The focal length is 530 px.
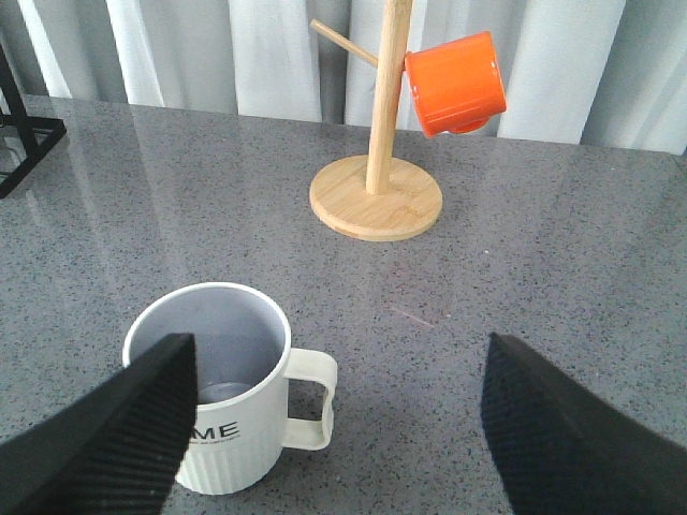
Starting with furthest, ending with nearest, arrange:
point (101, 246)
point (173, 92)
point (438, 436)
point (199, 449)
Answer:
point (173, 92), point (101, 246), point (438, 436), point (199, 449)

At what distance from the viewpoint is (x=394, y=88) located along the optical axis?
17.83 inches

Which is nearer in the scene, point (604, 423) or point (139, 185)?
point (604, 423)

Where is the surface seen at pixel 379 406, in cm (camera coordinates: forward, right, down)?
(35.7, 2.7, 10.9)

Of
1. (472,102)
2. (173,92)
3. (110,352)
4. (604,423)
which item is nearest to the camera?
(604,423)

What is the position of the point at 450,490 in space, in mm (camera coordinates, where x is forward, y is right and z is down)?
(317, 66, 146)

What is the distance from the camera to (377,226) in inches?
18.93

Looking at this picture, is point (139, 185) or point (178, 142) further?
point (178, 142)

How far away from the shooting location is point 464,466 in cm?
32.8

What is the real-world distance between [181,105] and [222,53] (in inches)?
3.51

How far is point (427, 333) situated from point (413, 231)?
11.3 centimetres

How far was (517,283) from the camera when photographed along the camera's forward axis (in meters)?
0.451

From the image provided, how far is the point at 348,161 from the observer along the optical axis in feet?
1.839

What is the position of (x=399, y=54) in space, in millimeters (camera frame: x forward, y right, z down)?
(435, 49, -156)

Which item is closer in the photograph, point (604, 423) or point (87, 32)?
point (604, 423)

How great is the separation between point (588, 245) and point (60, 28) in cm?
62.2

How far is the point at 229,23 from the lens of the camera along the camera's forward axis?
605mm

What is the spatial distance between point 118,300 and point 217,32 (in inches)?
13.72

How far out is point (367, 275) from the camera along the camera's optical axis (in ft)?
1.478

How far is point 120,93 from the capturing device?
2.219 feet

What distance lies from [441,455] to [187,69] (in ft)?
1.722

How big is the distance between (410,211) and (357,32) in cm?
22.8

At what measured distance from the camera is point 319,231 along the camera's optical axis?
1.612 feet
